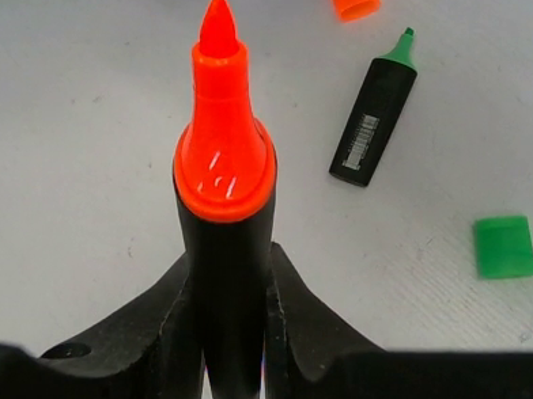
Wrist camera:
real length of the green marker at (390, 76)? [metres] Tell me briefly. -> Estimated 0.098 m.
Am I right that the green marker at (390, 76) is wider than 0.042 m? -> No.
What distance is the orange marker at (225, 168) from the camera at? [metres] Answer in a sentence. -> I'd say 0.078 m.
